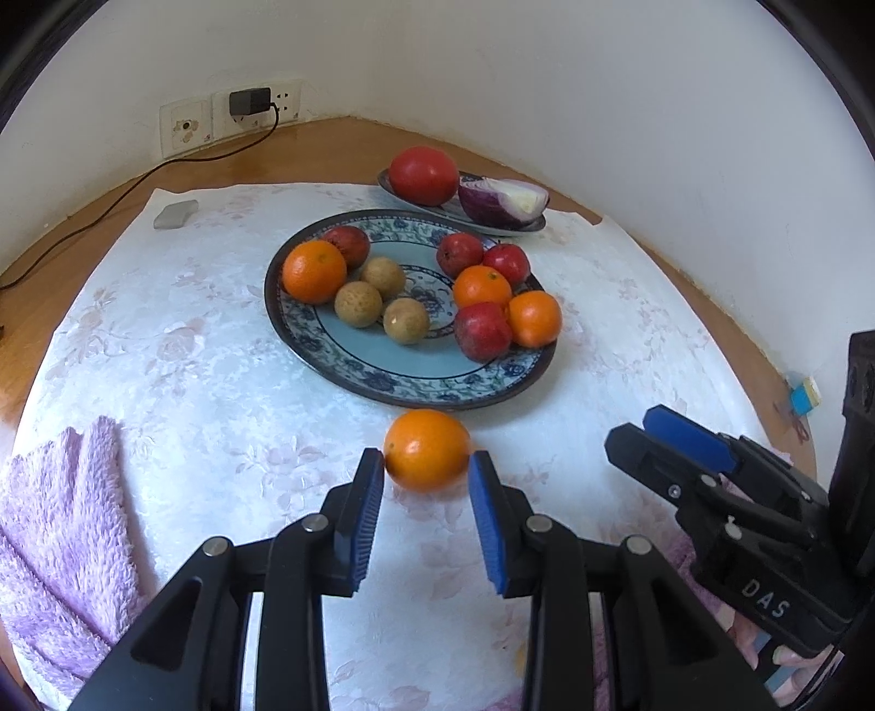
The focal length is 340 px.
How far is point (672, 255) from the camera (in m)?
0.43
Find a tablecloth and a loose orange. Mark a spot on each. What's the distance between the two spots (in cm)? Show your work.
Tablecloth: at (219, 383), depth ≈ 14.2 cm
Loose orange: at (427, 449), depth ≈ 11.0 cm
Gap in the image plane ≈ 10.2 cm
Depth gap = 14.2 - 11.0 = 3.2 cm
Distance = √(gap in the image plane² + depth gap²) = √(10.2² + 3.2²) = 10.7 cm
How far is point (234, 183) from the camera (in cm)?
27.8
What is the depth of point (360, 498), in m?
0.09
